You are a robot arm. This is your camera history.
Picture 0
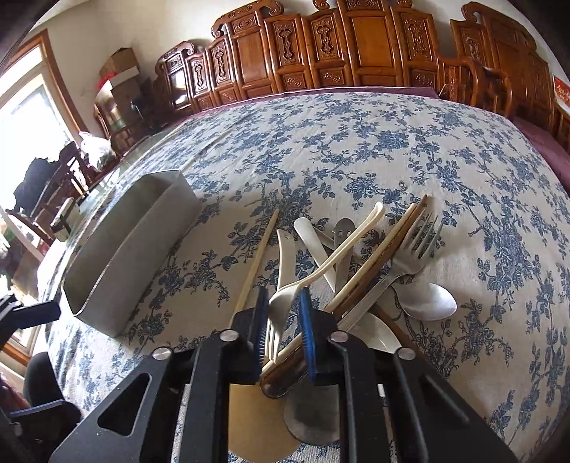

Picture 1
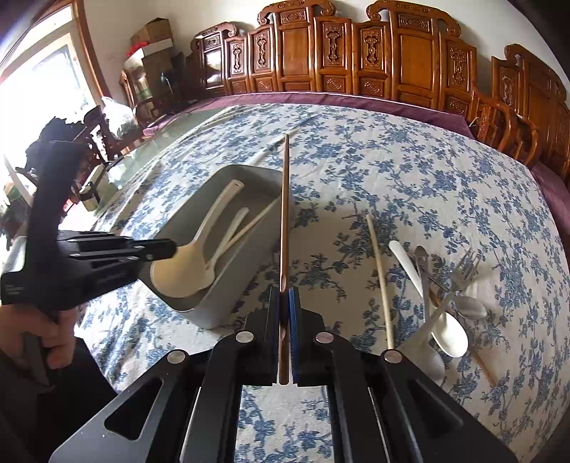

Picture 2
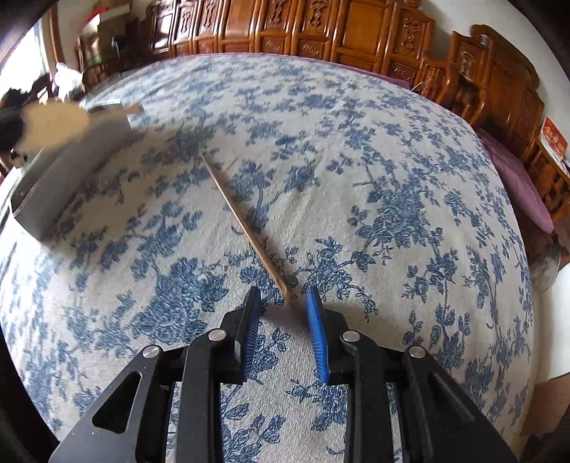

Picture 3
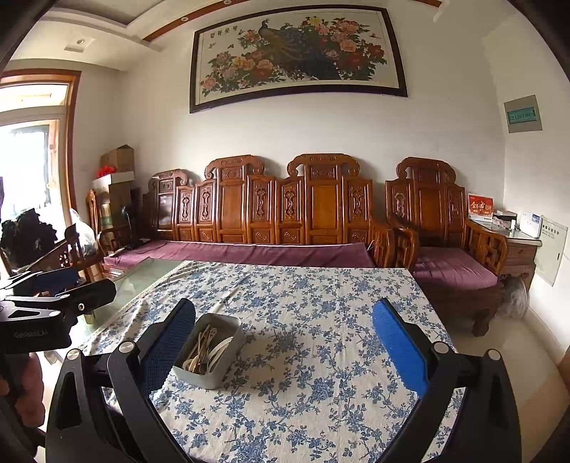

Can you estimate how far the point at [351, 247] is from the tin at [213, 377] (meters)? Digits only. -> 1.245
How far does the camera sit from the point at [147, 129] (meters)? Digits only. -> 1.747
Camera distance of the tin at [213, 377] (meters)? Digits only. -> 0.369
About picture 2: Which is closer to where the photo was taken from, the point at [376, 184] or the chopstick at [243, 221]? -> chopstick at [243, 221]
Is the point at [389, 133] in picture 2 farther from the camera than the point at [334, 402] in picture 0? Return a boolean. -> True
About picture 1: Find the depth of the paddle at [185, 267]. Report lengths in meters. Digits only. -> 0.209
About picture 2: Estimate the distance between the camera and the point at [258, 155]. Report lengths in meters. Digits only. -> 0.200
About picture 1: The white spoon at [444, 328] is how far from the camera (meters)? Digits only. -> 0.169
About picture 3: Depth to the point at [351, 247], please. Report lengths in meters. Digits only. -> 1.434
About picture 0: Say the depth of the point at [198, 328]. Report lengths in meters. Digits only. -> 0.157
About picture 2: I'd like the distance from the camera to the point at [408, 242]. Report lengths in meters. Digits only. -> 0.157
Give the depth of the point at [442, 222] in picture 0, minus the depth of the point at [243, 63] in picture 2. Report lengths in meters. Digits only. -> -0.240
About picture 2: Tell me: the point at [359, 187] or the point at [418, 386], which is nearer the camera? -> point at [418, 386]
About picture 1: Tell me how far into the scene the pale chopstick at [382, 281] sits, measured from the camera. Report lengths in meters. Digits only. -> 0.216
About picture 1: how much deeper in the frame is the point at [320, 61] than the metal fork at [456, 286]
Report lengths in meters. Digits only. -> 0.755
